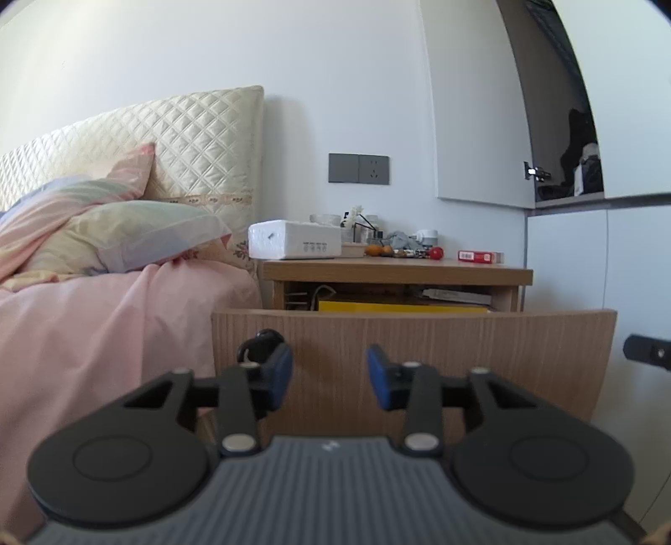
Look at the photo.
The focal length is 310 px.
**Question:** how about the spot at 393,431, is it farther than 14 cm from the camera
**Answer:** Yes.

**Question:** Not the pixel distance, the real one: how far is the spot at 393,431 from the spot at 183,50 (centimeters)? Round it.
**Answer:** 119

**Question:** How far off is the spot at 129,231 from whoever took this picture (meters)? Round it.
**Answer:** 0.37

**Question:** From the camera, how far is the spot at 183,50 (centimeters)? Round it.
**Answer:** 75

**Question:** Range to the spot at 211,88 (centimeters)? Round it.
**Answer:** 78

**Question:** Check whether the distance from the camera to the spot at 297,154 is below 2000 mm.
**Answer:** Yes.

